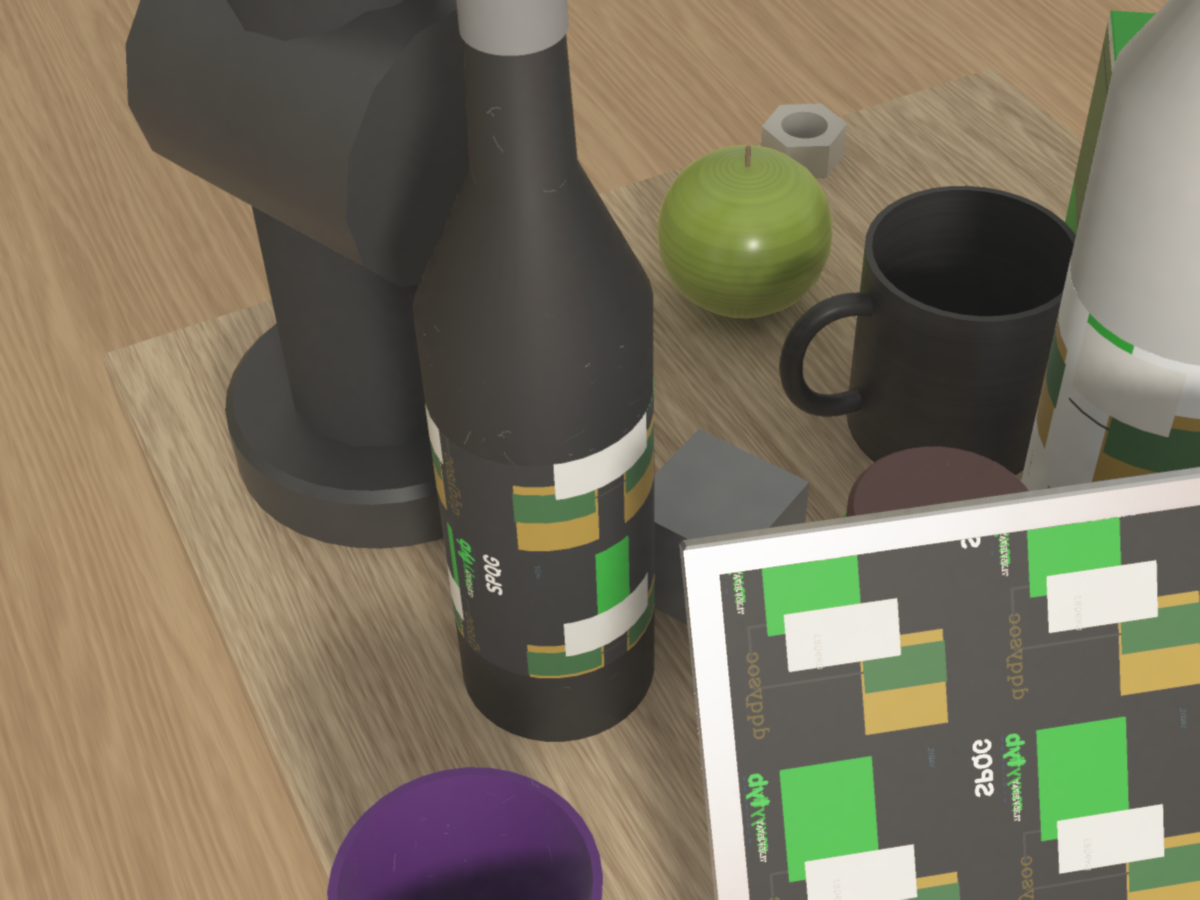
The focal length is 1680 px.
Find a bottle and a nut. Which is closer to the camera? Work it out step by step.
Bottle: pixel (539, 400), depth ~ 50.7 cm
Nut: pixel (807, 136), depth ~ 89.8 cm
Compare the depths: 50.7 < 89.8
Answer: bottle
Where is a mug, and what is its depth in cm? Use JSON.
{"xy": [937, 352], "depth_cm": 66.9}
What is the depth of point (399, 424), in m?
0.691
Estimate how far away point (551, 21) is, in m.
0.446
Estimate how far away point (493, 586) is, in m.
0.576
